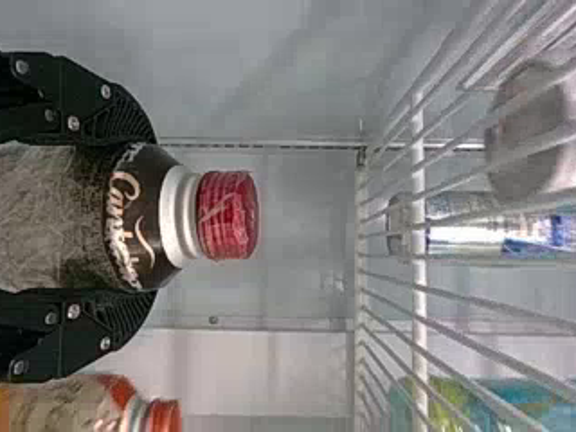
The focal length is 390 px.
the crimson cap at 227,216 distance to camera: 14.4 centimetres
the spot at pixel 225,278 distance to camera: 41.3 centimetres
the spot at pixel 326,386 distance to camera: 39.0 centimetres
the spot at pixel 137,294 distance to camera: 16.2 centimetres
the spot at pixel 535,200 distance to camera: 11.4 centimetres
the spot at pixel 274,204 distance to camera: 41.8 centimetres
